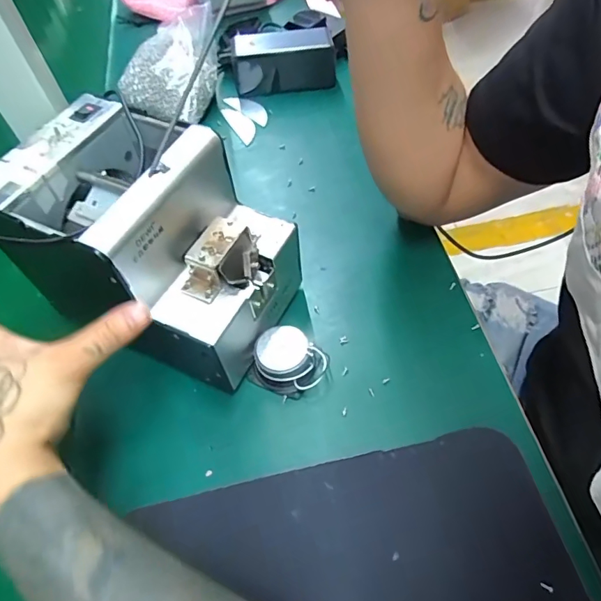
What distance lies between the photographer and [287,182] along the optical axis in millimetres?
508

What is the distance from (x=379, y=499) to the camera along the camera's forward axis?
304 millimetres

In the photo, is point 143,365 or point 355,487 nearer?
point 355,487

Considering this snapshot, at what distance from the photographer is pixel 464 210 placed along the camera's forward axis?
401 millimetres

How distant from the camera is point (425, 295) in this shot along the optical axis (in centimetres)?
40.5

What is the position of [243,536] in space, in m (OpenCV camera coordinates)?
(-0.038, 0.160, 0.293)

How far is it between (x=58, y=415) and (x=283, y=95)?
503 mm

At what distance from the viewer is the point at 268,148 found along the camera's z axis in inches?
21.58

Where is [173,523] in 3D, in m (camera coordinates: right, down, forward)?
(-0.088, 0.156, 0.303)

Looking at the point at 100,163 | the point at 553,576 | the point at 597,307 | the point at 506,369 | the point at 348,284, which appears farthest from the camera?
the point at 506,369

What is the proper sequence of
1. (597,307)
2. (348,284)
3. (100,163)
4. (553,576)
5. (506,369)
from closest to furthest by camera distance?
(553,576) < (597,307) < (100,163) < (348,284) < (506,369)

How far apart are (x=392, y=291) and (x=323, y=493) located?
190 mm

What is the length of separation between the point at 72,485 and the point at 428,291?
1.024ft

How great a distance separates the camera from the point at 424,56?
0.970 feet

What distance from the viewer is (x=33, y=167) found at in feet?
1.015

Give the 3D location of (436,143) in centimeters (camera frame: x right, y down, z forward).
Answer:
(10.4, -11.9, 34.7)

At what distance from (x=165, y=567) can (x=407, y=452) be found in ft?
0.594

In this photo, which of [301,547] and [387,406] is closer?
[301,547]

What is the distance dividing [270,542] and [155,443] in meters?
0.119

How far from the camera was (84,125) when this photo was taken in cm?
33.3

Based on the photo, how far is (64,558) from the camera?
20.2cm

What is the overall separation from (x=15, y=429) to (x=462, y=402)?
0.973ft
